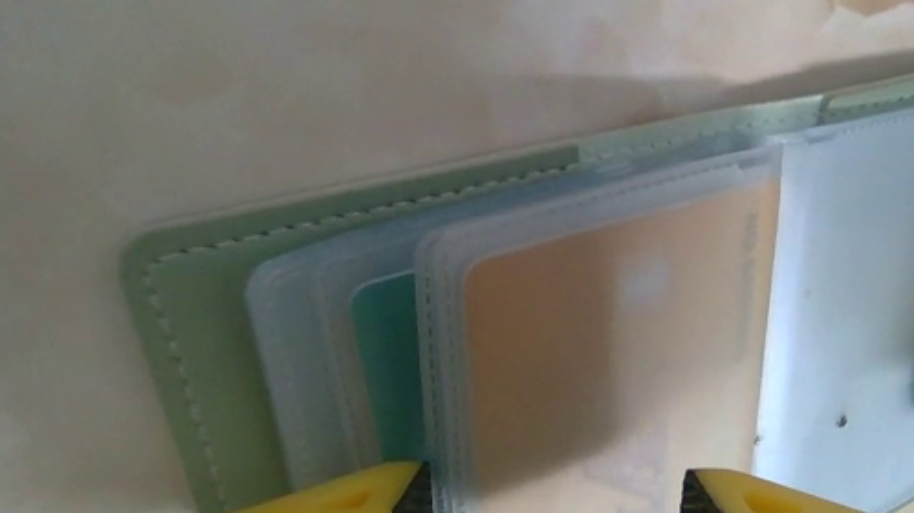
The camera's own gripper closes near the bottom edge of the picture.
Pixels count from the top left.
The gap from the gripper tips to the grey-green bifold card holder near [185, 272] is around 2.1 inches.
